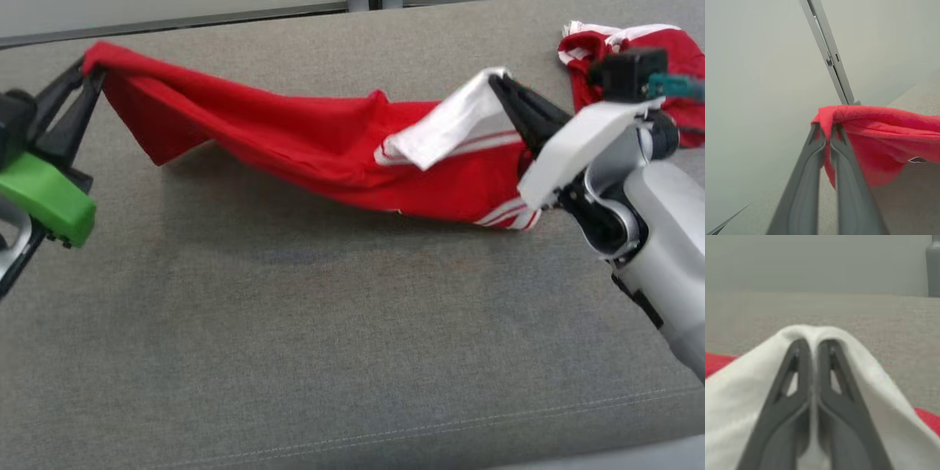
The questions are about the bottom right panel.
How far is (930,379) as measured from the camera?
312 millimetres

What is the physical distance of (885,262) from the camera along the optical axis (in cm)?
75.4

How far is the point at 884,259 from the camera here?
749mm

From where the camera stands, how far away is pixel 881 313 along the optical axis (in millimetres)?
403

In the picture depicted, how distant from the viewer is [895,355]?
1.121 ft

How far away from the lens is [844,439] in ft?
0.242

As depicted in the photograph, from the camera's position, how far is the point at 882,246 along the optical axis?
28.77 inches

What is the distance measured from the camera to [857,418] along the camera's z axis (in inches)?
3.06
